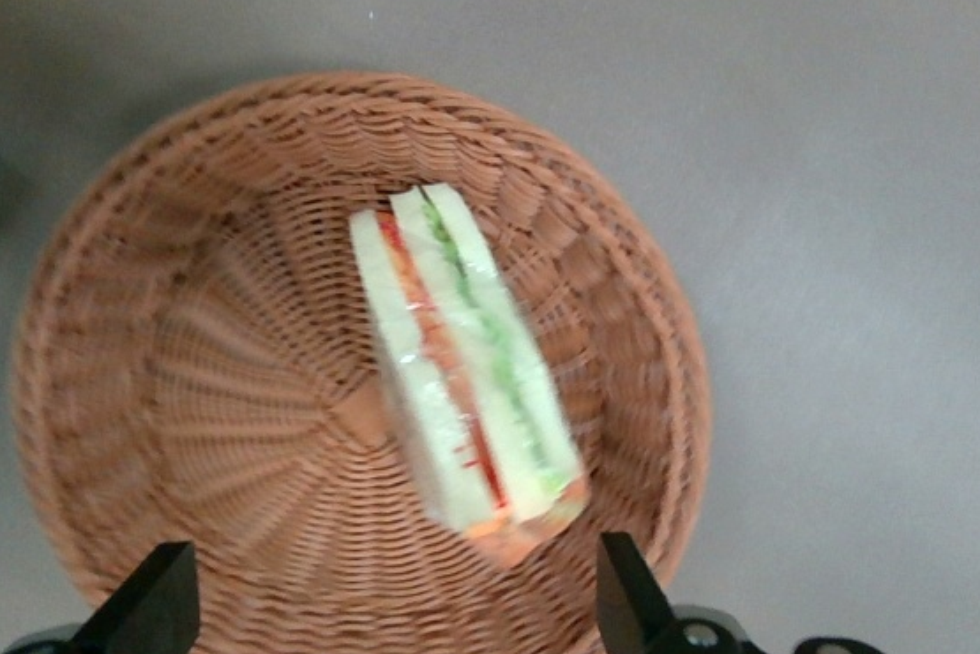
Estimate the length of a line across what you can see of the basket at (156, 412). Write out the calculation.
True size ≈ 29.0 cm
Opposite edges: (13, 401), (707, 401)
Size in pixels = 707 - 13 = 694 px
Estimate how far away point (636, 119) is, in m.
0.310
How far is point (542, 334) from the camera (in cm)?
31.4
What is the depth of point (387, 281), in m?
0.256
